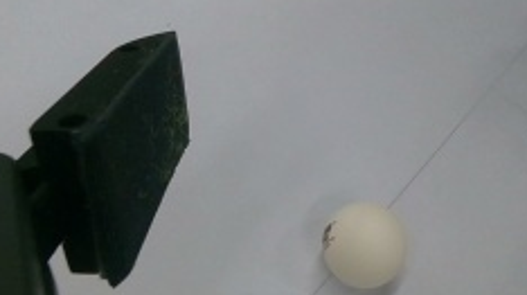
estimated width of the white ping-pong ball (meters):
0.036
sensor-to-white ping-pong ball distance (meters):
0.218
